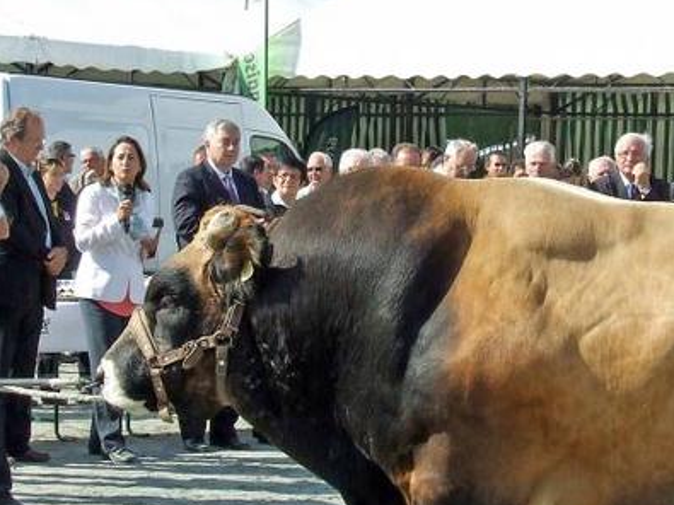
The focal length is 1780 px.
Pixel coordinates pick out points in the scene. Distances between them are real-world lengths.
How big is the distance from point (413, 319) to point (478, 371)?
0.31 meters

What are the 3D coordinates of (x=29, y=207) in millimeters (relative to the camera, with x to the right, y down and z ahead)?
(-1930, -283, 11290)

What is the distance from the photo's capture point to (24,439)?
12151mm

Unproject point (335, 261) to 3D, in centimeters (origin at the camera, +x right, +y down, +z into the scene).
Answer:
(-1, 3, 602)

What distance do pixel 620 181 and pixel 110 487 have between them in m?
5.24

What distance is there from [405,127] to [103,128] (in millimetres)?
8604

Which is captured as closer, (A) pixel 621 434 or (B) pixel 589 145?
(A) pixel 621 434

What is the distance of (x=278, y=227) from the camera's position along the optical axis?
246 inches

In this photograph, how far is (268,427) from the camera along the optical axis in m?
6.26

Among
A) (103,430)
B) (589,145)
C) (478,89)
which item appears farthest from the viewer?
(589,145)

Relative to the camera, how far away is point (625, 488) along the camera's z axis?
5669mm

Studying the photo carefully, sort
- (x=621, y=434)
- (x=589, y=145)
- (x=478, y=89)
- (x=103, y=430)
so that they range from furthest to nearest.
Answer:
(x=589, y=145) → (x=478, y=89) → (x=103, y=430) → (x=621, y=434)

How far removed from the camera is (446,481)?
5.74 meters

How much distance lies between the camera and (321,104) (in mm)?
27847

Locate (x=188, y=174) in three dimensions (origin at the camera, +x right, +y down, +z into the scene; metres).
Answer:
(-1.03, -0.54, 12.44)

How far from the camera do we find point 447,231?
19.4 ft

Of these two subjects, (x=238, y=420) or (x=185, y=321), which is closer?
(x=185, y=321)

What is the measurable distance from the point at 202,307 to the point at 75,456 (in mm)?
6516

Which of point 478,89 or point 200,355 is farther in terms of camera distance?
point 478,89

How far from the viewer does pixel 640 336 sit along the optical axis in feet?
18.3

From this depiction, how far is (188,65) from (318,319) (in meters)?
19.4

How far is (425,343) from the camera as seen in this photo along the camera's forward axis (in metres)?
5.81

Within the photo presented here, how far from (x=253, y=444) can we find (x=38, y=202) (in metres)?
3.01
